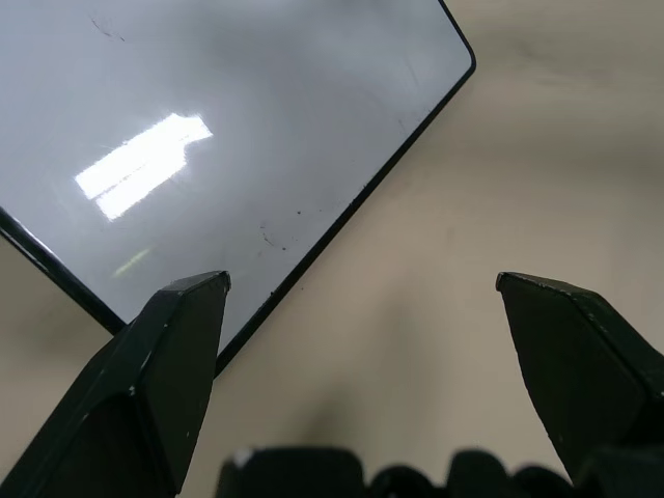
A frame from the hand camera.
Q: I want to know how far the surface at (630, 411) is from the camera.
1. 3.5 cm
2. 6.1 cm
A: 2
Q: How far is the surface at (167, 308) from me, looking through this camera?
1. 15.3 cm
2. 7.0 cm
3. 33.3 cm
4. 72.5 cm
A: 2
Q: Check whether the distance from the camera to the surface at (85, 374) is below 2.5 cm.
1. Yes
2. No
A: 2
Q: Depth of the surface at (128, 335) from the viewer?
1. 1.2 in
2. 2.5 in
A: 2
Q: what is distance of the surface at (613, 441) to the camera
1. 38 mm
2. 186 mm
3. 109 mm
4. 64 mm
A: 4
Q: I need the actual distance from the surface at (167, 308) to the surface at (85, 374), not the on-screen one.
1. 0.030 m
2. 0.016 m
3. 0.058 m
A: 2
